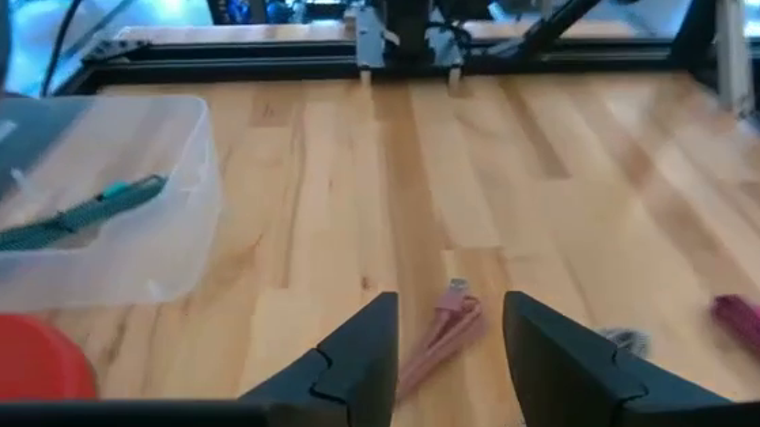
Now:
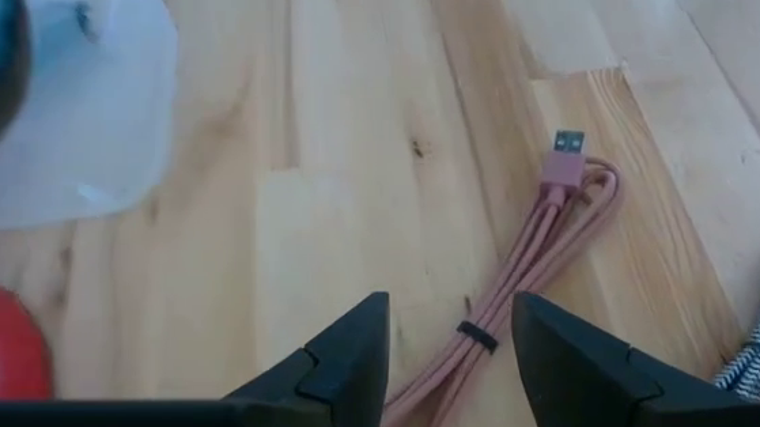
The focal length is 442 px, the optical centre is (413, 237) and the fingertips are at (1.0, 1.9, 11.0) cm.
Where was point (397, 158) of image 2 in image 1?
[351, 288]
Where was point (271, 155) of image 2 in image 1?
[272, 279]
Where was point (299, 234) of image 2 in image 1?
[283, 329]
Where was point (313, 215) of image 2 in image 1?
[293, 318]
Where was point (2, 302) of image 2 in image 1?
[74, 349]
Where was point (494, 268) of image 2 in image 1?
[410, 353]
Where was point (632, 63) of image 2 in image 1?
[509, 246]
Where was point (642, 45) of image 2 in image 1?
[517, 236]
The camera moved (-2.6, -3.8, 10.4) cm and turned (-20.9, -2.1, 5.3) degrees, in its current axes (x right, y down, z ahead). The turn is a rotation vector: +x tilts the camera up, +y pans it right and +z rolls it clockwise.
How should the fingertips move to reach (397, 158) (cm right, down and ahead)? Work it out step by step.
In image 1: (351, 288)
Lens distortion: small
Without the rotation = (351, 288) rotated by (20.9, 2.1, -5.3) degrees = (364, 130)
Disparity in x = 364 - 397 = -33 px
Pixels from centre = 364 - 413 = -49 px
Depth = (focal length × move right - pixels from centre × move ahead) / disparity = (442 × (-2.6) - (-49) × 10.4) / (-33) = (-1149.2 - (-509.6)) / (-33) = -639.6 / (-33) = 19.4 cm
Right of the camera = (x - centre x) × depth / focal length = (397 - 413) × 19.4 / 442 = -0.7 cm
Down from the camera = (y - centre y) × depth / focal length = (158 - 237) × 19.4 / 442 = -3.5 cm
From the fingertips = (right, down, depth) - fingertips = (-0.7, -3.5, 19.4) - (1.0, 1.9, 11.0) = (-1.7, -5.4, 8.4) cm
Between the fingers? no
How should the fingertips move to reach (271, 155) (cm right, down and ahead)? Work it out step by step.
In image 1: (272, 279)
Lens distortion: small
Without the rotation = (272, 279) rotated by (20.9, 2.1, -5.3) degrees = (283, 128)
Disparity in y = 128 - 155 = -27 px
Pixels from centre = 128 - 237 = -109 px
Depth = (focal length × move down - pixels from centre × move ahead) / disparity = (442 × (-3.8) - (-109) × 10.4) / (-27) = (-1679.6 - (-1133.6)) / (-27) = -546 / (-27) = 20.2 cm
Right of the camera = (x - centre x) × depth / focal length = (271 - 413) × 20.2 / 442 = -6.5 cm
Down from the camera = (y - centre y) × depth / focal length = (155 - 237) × 20.2 / 442 = -3.7 cm
From the fingertips = (right, down, depth) - fingertips = (-6.5, -3.7, 20.2) - (1.0, 1.9, 11.0) = (-7.5, -5.6, 9.2) cm
Between the fingers? no
